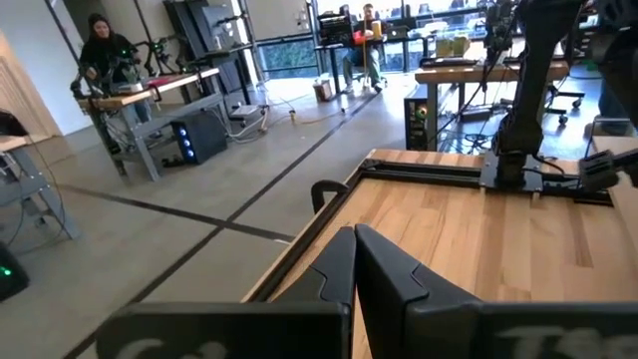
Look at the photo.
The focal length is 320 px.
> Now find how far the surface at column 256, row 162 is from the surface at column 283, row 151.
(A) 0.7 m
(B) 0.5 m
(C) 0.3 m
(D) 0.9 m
C
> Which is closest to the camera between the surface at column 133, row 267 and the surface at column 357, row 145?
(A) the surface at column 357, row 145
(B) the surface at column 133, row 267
B
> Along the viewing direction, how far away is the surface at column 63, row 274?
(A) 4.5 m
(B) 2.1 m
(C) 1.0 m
B
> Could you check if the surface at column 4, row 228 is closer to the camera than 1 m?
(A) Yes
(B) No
B
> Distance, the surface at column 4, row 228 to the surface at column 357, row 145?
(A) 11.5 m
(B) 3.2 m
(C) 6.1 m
B
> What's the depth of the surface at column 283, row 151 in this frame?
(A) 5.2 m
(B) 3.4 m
B
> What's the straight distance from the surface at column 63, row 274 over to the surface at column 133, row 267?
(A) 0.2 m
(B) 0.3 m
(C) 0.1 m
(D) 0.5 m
D
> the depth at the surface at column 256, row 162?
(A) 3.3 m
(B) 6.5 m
A
